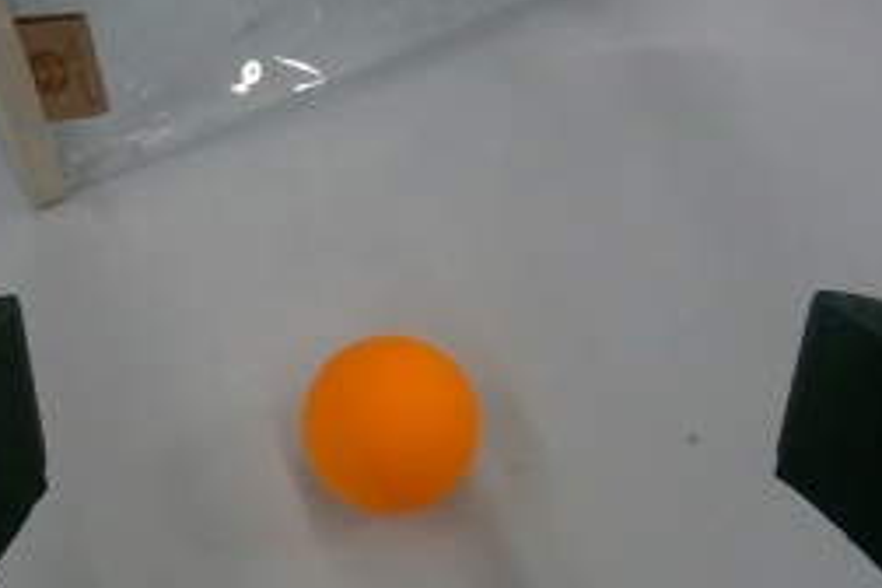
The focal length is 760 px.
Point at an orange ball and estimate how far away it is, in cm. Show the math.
Position in the image: (390, 400)
Edge pixels: (393, 337), (393, 512)
Size in the image = 512 - 337 = 175 px
Real size ~ 3.8 cm
Depth = focal length * real size / size in the image = 760 * 3.8 / 175 = 16.5 cm
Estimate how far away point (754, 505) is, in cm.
18.1
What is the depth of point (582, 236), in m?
0.22
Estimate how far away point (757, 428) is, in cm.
18.9
